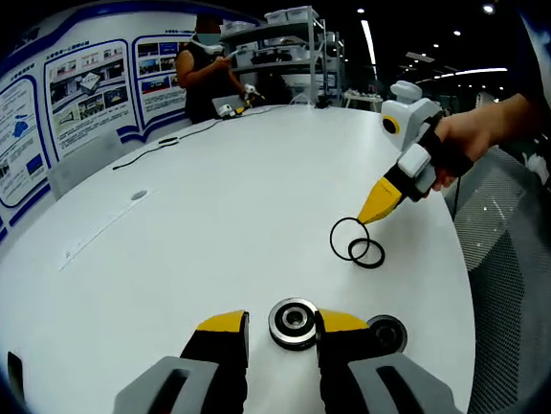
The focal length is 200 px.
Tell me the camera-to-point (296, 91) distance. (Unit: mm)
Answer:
Looks like 2284 mm.
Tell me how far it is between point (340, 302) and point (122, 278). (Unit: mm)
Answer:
Best guess: 259 mm.
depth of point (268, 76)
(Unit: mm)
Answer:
It's about 2655 mm away.
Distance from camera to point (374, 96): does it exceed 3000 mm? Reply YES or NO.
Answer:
YES.
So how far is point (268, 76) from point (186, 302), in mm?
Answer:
It's about 3246 mm.
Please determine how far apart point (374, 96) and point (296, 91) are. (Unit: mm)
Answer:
3358 mm or so.
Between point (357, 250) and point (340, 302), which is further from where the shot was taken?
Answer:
Probably point (357, 250).
